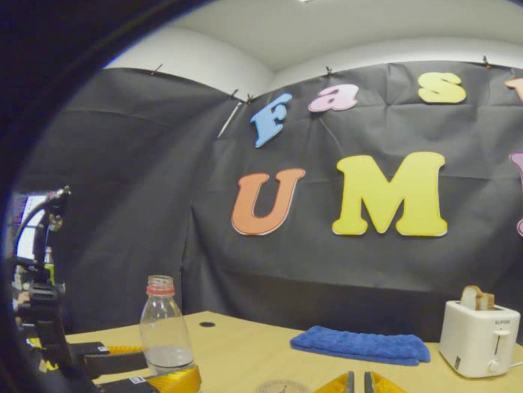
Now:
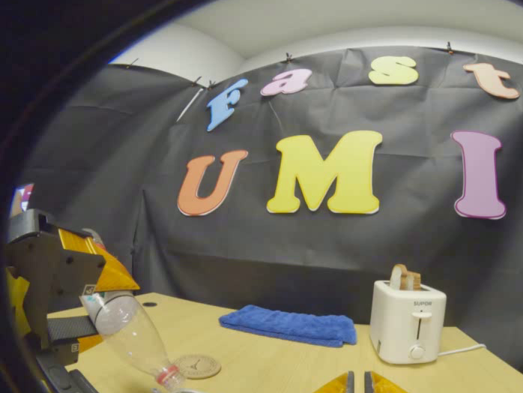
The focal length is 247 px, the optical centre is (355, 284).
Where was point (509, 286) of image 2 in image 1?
out of view
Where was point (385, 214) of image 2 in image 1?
[453, 237]
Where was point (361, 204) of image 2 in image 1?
[430, 226]
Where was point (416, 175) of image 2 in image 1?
[479, 197]
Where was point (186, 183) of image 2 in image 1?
[239, 201]
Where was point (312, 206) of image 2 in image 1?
[380, 228]
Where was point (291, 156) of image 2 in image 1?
[353, 177]
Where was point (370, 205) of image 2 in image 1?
[439, 227]
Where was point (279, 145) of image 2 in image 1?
[339, 165]
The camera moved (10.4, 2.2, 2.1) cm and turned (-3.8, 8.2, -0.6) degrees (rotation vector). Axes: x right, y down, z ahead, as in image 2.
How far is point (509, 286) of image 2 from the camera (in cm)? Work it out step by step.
Same point in image 1: out of view, so can't triangulate
Estimated depth ≈ 61.0 cm
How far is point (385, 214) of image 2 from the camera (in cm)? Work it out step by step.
Same point in image 1: (453, 237)
Lens distortion: too large to triangulate
Estimated depth ≈ 66.2 cm
